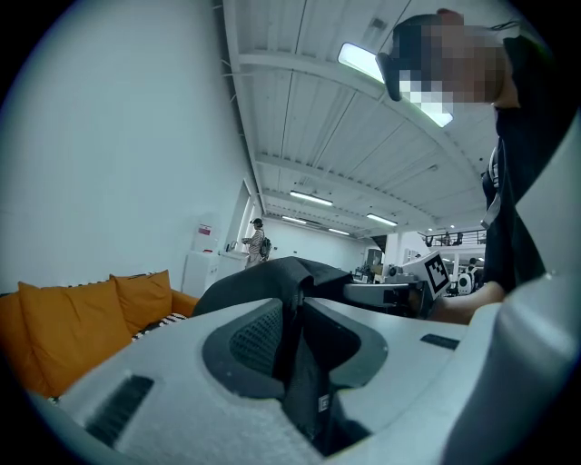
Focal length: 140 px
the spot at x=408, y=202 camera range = 2952 millimeters
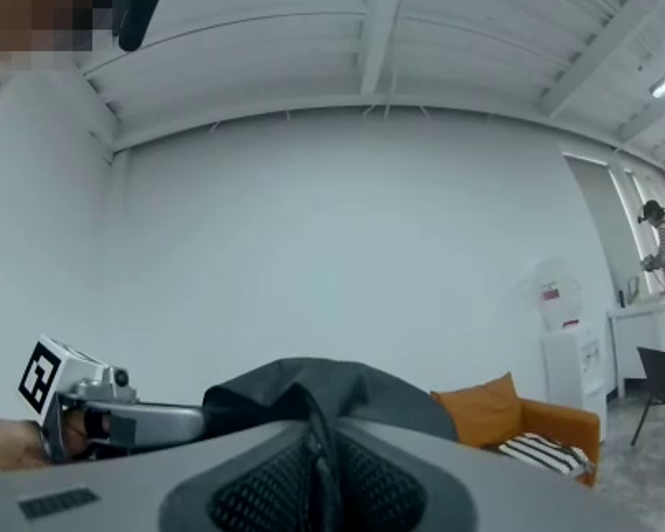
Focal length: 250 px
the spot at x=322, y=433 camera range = 90 millimeters
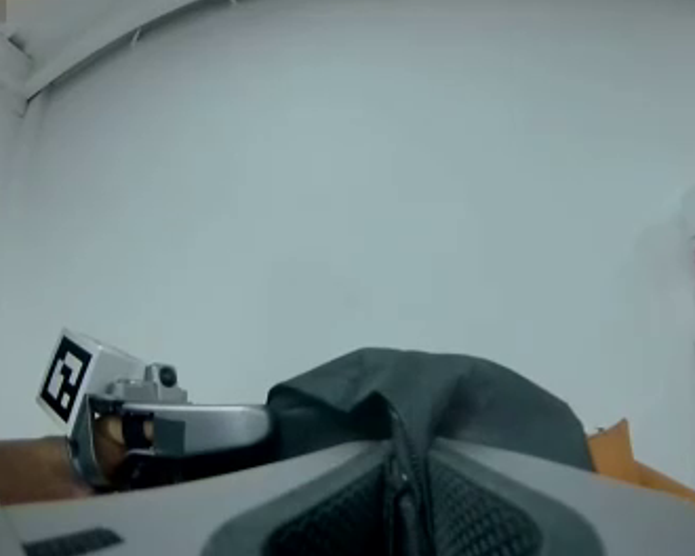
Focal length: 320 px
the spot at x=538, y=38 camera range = 972 millimeters
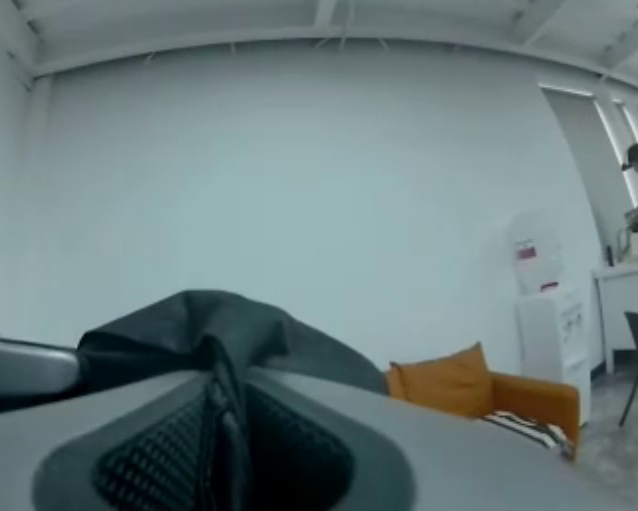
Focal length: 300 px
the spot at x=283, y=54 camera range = 1739 millimeters
